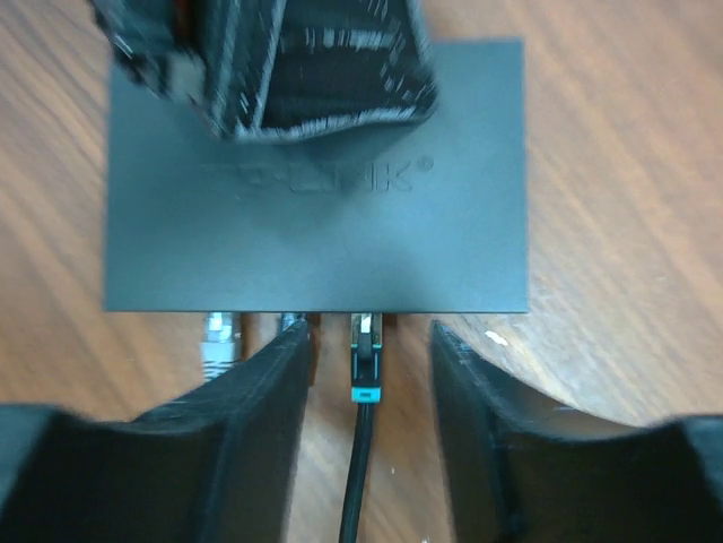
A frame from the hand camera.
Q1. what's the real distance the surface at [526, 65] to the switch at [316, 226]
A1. 11.1cm

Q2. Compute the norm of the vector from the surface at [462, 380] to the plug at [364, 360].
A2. 7.3cm

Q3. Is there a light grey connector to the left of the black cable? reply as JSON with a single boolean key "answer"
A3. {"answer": true}

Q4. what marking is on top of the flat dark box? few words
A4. raised lettering, "LINK" readable, with an ® symbol

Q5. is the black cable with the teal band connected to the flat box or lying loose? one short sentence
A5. It is connected to the flat box.

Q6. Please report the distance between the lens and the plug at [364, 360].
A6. 16.7cm

